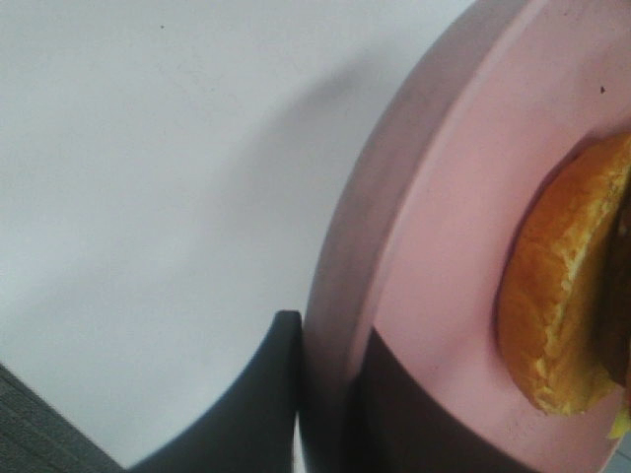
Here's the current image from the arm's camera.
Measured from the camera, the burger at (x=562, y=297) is 0.14 m away.
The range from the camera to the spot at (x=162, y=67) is 0.21 m.
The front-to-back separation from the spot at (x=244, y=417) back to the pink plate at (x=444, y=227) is 0.06 m.
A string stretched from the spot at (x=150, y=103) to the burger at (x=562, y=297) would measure 0.17 m.
